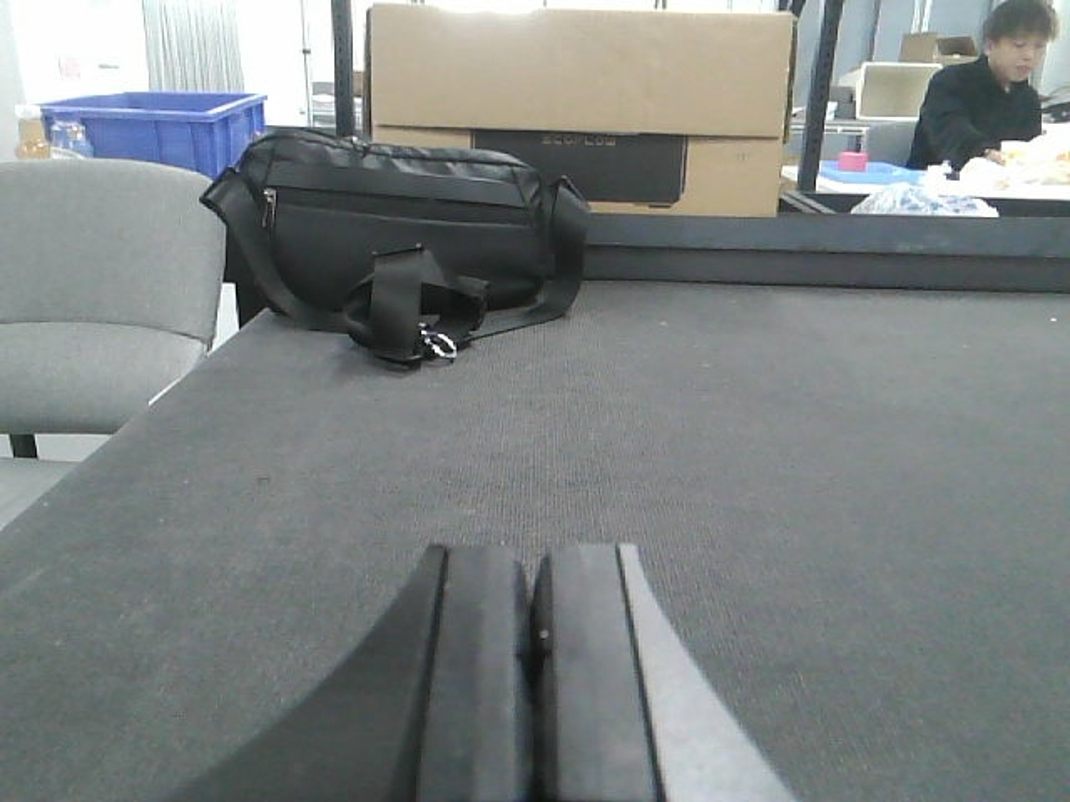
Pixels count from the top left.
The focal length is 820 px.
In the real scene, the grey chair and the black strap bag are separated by 61.9 cm, point to point.
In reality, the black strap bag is 32.7 cm wide.
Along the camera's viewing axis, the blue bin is 137.6 cm out.
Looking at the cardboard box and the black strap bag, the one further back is the cardboard box.
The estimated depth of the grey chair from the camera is 115.1 cm.
